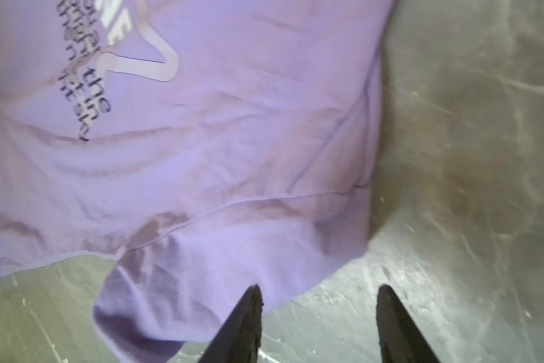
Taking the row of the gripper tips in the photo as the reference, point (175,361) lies below it.
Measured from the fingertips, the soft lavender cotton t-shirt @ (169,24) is 179 mm away.
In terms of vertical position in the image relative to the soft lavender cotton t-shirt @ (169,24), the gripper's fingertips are further down.
